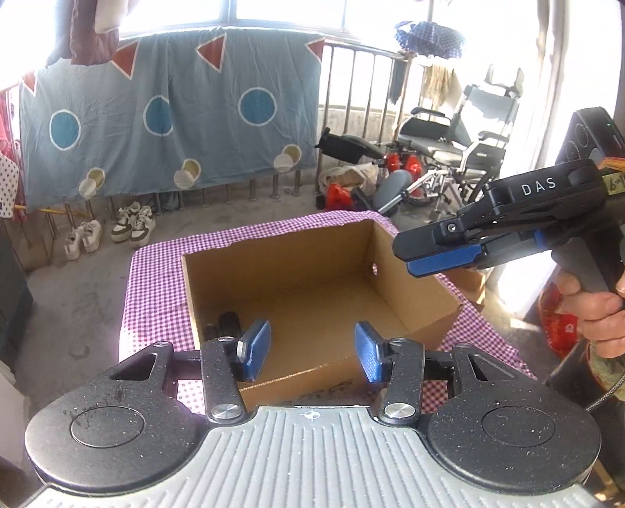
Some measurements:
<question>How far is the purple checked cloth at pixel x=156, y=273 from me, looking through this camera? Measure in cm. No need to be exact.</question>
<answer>46</answer>
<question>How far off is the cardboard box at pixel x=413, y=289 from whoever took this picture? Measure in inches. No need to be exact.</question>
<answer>15</answer>
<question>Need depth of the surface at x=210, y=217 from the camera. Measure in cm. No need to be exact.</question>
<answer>147</answer>
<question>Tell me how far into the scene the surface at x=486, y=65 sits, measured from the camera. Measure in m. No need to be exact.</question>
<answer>1.23</answer>
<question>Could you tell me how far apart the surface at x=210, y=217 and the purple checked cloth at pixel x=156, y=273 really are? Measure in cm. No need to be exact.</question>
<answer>107</answer>
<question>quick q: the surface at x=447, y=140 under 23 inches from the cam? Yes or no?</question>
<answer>No</answer>
